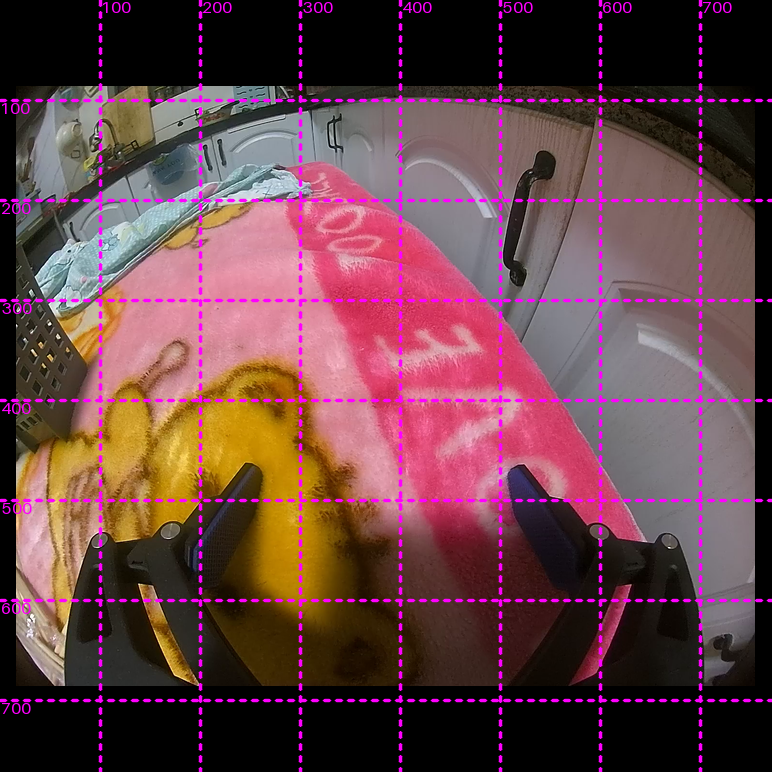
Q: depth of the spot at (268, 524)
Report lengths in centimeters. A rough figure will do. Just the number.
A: 9
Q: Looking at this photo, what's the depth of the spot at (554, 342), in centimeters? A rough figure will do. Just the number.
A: 22
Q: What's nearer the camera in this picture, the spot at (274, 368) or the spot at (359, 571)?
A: spot at (359, 571)
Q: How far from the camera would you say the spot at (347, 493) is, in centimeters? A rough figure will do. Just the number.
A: 10
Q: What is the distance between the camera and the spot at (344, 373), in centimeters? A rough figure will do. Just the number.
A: 13
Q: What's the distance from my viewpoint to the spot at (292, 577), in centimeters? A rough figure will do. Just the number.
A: 8
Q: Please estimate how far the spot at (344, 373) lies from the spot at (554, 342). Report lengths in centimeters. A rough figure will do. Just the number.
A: 19
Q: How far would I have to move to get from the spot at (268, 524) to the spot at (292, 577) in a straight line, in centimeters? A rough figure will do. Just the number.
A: 2
